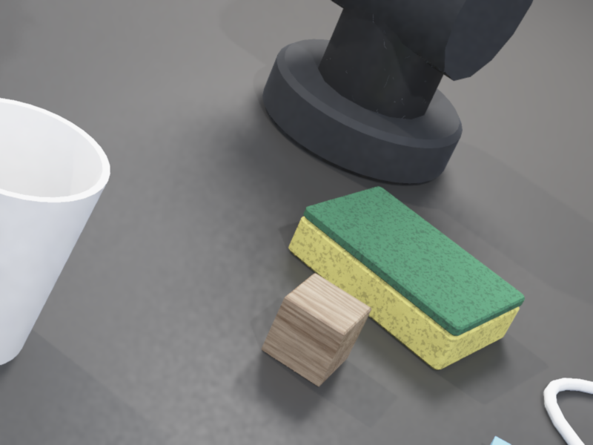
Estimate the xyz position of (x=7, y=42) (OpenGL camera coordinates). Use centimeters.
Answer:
(-17.7, 11.0, -78.7)

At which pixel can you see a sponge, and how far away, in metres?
[406, 275], 0.668 metres

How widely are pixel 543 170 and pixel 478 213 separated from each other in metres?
0.12

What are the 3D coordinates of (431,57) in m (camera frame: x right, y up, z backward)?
(0.082, 0.100, -0.778)

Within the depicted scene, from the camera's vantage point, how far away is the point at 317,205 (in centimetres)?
69.5

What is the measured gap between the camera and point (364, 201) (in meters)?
0.72

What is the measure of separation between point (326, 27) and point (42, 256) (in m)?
0.55

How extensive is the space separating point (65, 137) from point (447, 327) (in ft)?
0.73

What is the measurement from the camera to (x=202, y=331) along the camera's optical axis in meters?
0.61

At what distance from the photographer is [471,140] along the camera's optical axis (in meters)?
0.93

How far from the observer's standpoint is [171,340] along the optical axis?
598 mm

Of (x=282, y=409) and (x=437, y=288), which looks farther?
(x=437, y=288)

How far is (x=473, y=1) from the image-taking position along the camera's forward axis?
750 mm

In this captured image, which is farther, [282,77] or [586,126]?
[586,126]

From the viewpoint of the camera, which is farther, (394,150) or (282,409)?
(394,150)

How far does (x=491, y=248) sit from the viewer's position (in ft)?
2.61

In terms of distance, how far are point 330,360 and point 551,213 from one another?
321mm

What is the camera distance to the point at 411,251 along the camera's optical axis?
692mm
